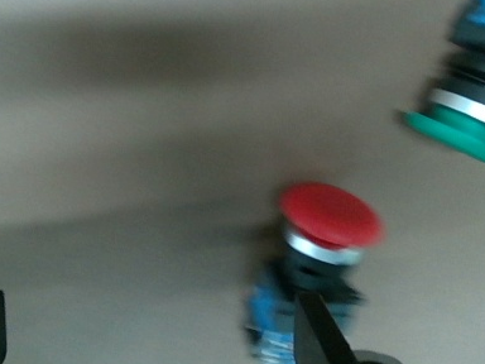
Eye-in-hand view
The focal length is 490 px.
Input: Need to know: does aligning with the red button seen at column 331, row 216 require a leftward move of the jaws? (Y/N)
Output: N
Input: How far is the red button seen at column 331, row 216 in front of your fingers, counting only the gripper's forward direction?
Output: About 2.8 centimetres
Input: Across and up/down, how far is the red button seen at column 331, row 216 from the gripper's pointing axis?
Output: Right: 6.8 centimetres, then up: 2.2 centimetres
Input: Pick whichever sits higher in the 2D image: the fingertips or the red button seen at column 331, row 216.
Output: The red button seen at column 331, row 216
